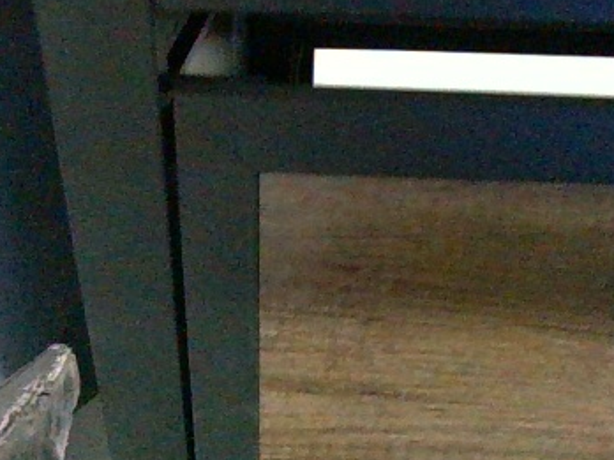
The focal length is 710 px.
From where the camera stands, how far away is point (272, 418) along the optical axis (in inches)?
11.92

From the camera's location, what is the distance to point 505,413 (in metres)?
0.30

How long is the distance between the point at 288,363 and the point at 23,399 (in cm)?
20.8

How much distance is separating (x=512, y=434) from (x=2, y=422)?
26.5 centimetres

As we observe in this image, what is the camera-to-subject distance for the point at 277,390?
295mm

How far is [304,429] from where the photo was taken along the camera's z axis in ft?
1.01

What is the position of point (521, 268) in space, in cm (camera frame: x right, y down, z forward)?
(7.7, 1.4, 25.6)

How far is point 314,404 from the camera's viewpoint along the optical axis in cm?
29.9

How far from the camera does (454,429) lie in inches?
11.99

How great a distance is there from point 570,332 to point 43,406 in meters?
0.23

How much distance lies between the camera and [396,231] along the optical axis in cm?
25.0

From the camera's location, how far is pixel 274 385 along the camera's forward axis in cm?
29.2

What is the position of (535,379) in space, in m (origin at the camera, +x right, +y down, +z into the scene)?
(0.092, 0.061, 0.286)

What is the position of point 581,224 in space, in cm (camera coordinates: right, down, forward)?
(9.4, -0.2, 24.3)

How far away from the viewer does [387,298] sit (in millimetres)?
267
